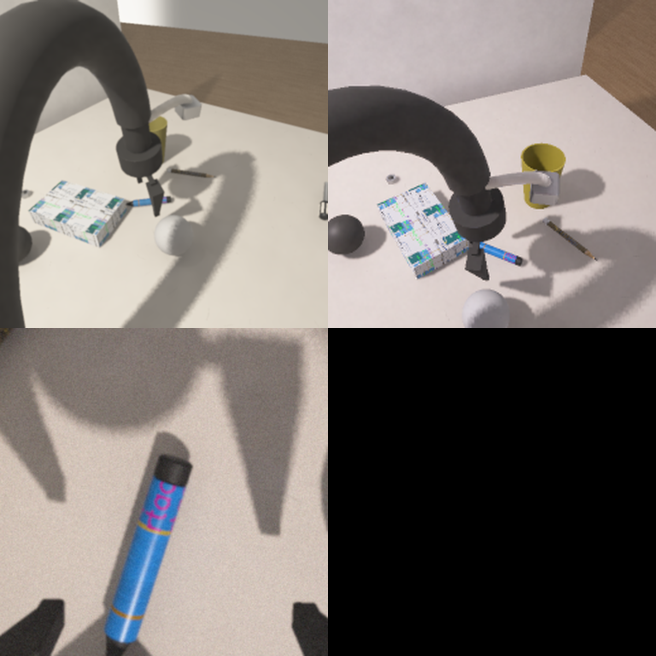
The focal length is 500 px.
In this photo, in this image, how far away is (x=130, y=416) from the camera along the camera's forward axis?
0.706 feet

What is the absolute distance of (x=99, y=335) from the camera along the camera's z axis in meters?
0.213

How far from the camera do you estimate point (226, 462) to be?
0.210m

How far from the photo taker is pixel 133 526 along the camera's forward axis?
0.222 metres

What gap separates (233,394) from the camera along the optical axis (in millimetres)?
206

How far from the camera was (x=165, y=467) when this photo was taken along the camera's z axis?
0.201 metres
